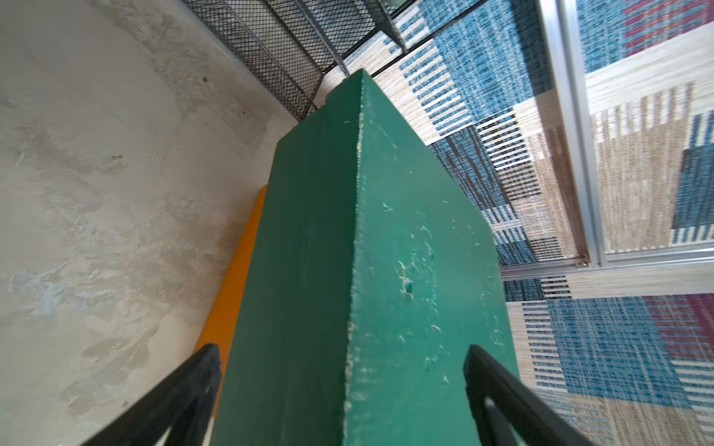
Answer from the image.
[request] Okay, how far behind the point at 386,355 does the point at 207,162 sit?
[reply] The depth gap between the point at 386,355 and the farther point at 207,162 is 0.22 m.
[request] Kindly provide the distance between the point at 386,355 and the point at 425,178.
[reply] The point at 425,178 lies at a distance from the point at 386,355 of about 0.12 m.
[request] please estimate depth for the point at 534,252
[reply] In camera coordinates, the point at 534,252 has a depth of 0.74 m.
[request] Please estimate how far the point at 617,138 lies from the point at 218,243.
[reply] The 3D distance between the point at 617,138 and the point at 218,243 comes to 0.64 m.
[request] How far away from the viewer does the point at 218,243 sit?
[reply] Looking through the camera, the point at 218,243 is about 0.31 m away.
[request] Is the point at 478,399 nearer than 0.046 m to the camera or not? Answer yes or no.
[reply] no
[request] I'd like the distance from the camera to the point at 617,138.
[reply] The camera is separated from the point at 617,138 by 0.42 m.
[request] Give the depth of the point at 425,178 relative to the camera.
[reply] The camera is separated from the point at 425,178 by 0.19 m.
